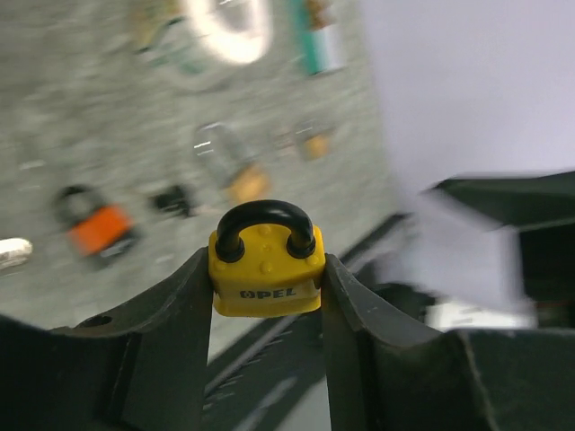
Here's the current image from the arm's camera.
the point at 114,69 depth	32.8cm
camera range to the point at 66,14	30.1cm
the point at 143,379 camera depth	6.7cm
nearer the camera, the point at 481,234 or the point at 186,219	the point at 186,219
viewer distance to the point at 223,180	41.6cm
sensor-to-point at 175,184 distance	37.1cm
3D dist the point at 66,14 to the point at 143,379	35.1cm
